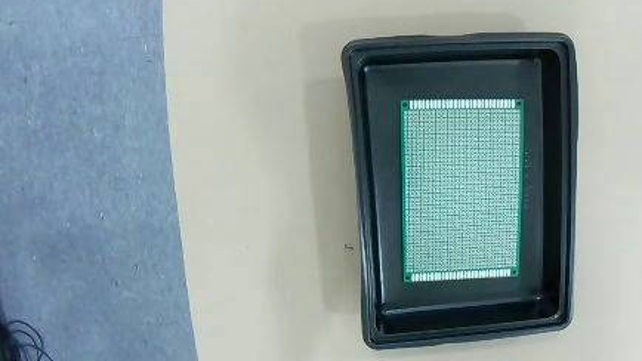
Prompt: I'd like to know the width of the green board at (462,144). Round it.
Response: 8 cm

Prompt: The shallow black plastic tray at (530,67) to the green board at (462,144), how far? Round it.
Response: 7 cm

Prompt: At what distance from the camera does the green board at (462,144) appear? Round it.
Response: 33 cm

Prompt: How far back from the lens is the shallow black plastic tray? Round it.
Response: 32 cm

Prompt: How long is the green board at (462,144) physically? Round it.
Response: 12 cm

